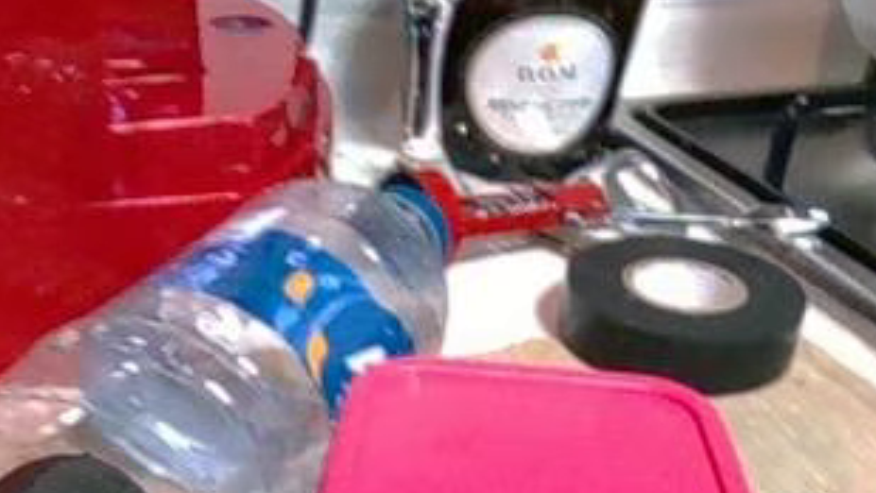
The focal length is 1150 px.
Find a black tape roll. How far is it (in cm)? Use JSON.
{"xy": [687, 310], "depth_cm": 34.5}
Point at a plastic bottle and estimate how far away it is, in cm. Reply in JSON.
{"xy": [202, 381], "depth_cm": 22.6}
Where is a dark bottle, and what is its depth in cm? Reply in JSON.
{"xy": [542, 26], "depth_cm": 43.6}
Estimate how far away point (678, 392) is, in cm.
20.1
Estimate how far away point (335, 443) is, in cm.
19.0
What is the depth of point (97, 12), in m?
0.309
